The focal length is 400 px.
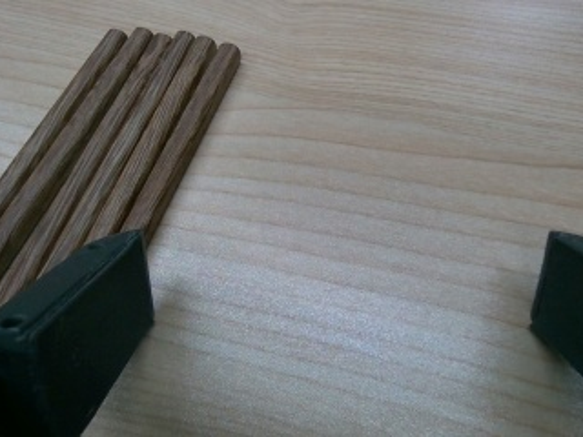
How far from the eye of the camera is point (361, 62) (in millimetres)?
135

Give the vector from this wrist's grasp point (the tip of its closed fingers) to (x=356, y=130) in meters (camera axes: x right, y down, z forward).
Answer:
(0.007, -0.034, 0.010)

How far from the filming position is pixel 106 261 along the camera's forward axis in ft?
0.225

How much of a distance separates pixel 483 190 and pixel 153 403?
10.2cm

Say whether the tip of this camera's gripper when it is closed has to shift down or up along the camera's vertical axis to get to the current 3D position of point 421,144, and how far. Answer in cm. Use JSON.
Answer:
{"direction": "up", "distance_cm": 2.9}

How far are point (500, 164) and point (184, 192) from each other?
0.304 ft

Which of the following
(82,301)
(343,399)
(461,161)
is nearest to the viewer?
(82,301)

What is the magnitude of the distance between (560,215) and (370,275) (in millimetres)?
57

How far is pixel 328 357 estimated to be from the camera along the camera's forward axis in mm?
93

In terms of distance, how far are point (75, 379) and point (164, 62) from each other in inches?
3.99

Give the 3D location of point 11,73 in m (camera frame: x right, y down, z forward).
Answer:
(-0.096, -0.050, 0.138)

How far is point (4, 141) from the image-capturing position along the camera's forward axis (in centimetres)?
12.5

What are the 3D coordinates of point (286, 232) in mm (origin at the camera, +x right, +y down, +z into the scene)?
(-1, 4, 108)

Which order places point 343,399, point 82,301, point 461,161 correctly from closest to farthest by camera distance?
1. point 82,301
2. point 343,399
3. point 461,161

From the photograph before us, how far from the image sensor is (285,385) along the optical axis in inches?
3.57

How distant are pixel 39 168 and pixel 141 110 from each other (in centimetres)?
3.3

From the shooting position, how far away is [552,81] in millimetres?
128

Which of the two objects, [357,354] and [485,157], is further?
[485,157]

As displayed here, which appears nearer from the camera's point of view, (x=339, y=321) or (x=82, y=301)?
(x=82, y=301)

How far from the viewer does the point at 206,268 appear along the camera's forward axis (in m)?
0.104

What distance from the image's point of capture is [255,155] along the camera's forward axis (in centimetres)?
11.9

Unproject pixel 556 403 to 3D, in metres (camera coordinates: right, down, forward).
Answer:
(0.060, 0.042, 0.086)

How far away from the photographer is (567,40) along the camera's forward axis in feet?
0.449

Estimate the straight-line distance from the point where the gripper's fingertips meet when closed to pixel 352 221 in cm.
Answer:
0.8

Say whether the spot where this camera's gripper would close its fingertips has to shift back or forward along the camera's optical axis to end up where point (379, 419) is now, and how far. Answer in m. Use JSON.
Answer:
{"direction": "back", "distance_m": 0.025}

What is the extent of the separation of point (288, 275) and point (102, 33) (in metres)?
0.115

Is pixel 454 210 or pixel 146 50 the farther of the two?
pixel 146 50
